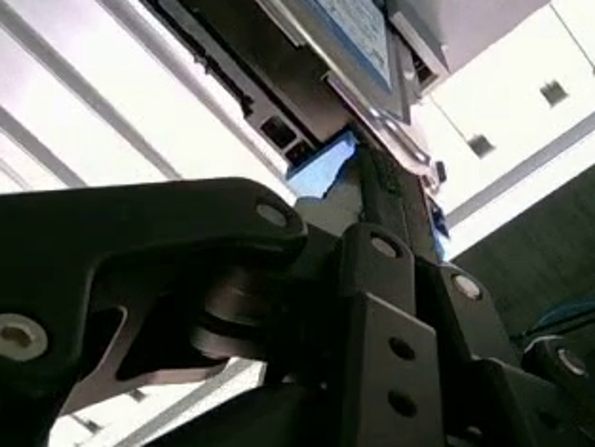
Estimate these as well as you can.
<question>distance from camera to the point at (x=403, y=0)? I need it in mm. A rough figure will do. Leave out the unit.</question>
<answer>303</answer>
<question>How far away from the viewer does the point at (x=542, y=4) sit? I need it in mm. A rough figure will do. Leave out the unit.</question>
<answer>306</answer>
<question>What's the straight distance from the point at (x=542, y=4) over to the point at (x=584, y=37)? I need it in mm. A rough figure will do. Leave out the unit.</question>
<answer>28</answer>
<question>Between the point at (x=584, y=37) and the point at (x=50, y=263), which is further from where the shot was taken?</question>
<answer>point at (x=584, y=37)</answer>
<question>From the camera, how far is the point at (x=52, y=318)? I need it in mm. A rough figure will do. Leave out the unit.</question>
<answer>79</answer>
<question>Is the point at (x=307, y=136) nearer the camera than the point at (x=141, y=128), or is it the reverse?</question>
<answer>point at (x=307, y=136)</answer>
